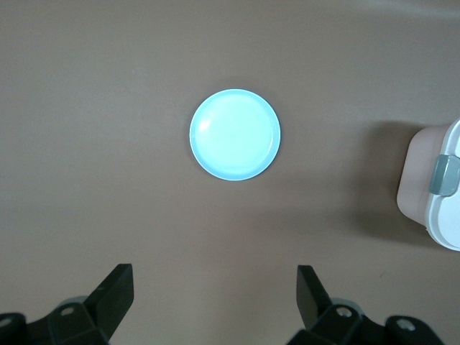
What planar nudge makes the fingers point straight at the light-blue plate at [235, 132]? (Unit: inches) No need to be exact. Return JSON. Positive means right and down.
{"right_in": 1, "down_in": -5}
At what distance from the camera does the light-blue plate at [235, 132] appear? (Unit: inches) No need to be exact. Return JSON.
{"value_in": 23}
